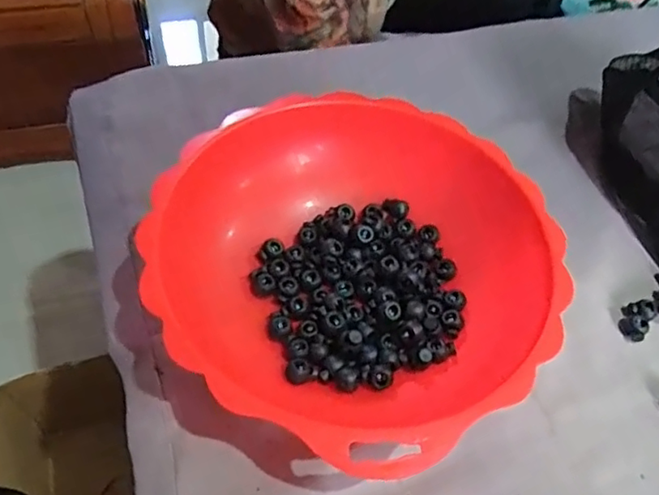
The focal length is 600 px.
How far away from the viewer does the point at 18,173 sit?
1194mm

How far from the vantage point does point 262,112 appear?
1.358 ft

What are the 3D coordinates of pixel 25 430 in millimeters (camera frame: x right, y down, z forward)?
(-410, 248, 810)

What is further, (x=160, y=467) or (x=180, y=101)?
(x=180, y=101)

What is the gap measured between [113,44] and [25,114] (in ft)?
0.746

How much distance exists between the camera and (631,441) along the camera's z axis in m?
0.369

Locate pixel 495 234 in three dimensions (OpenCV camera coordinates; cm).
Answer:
(11.3, -0.8, 40.7)

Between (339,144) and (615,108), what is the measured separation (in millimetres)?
278

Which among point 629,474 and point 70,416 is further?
point 70,416

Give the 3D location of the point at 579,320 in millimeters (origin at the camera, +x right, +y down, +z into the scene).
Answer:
(174, 51, 412)

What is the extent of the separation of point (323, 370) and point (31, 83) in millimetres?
900

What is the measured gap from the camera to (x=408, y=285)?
15.58 inches

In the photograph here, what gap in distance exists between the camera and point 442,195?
433 millimetres

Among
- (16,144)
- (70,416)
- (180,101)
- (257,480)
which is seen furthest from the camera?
(16,144)

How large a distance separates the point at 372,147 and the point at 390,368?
0.153 meters

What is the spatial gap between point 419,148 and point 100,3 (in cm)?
74.1

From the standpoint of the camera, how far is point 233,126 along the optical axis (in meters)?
0.406

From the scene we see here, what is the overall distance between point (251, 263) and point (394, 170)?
12.0 cm

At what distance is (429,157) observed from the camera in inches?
16.60

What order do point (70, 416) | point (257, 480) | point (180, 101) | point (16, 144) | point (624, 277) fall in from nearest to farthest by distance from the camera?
1. point (257, 480)
2. point (624, 277)
3. point (180, 101)
4. point (70, 416)
5. point (16, 144)

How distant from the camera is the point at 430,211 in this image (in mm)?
440

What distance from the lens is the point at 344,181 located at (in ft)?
1.401

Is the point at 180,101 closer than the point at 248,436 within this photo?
No
